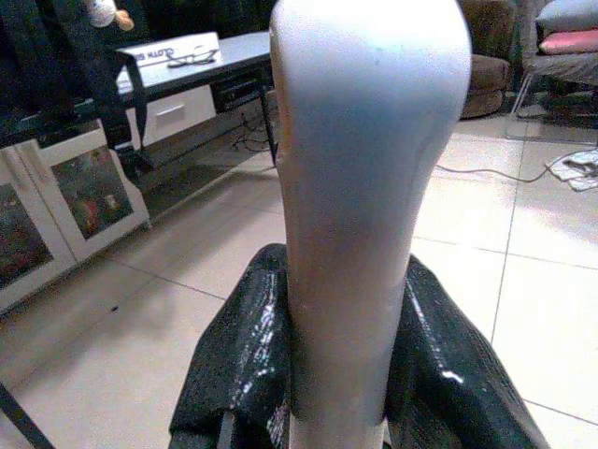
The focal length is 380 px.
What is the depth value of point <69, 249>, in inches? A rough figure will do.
50
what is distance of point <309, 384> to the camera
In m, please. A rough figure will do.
0.07
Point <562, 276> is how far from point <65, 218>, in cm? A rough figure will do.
149
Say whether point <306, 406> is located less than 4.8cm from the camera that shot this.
No.
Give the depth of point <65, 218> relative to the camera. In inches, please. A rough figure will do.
49
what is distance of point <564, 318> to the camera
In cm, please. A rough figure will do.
90
